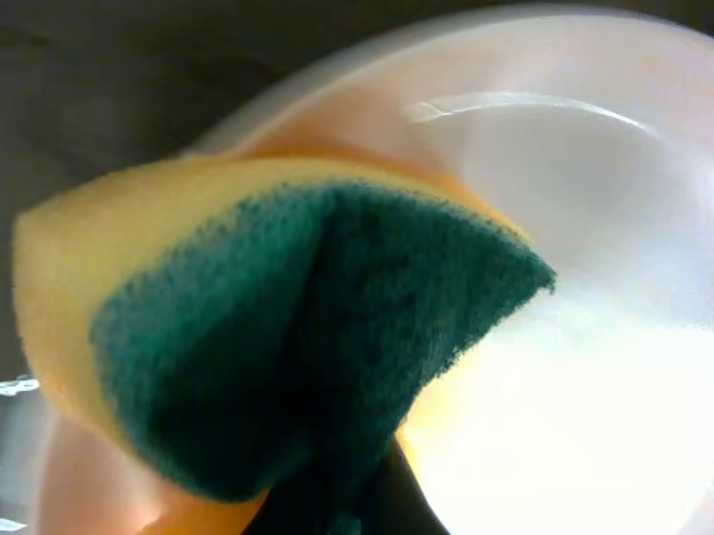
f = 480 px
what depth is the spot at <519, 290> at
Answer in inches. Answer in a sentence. The camera is 4.0 in from the spot at <519, 290>.
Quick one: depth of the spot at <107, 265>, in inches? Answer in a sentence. It's roughly 3.0 in from the lens.
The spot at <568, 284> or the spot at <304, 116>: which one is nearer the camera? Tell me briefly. The spot at <304, 116>.
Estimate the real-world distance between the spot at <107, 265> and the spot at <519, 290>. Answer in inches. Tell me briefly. About 3.1 in, straight-line.
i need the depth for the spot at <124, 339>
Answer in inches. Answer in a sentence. I'd say 3.1 in.
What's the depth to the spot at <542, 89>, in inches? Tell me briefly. Close to 3.8 in.
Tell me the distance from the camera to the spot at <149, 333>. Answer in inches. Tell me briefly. Maybe 3.1 in.
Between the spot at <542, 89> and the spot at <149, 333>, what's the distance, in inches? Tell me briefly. Around 3.4 in, point to point.
